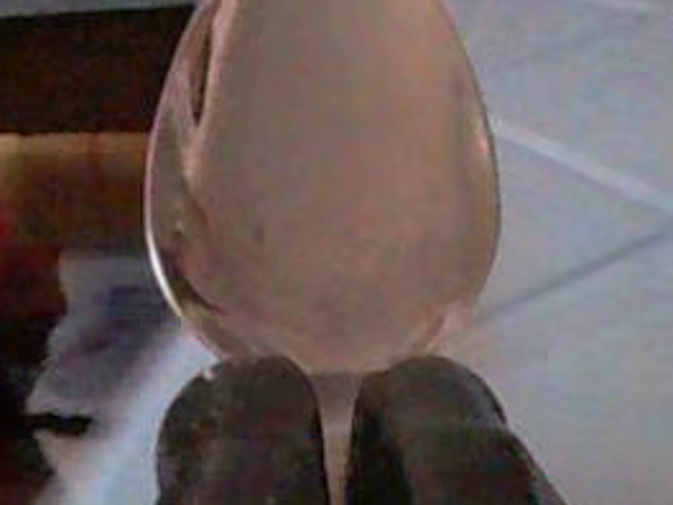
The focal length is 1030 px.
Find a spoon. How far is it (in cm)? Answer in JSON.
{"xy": [325, 154], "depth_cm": 12.8}
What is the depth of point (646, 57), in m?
0.31
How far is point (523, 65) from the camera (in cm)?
31.8
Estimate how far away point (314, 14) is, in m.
0.13
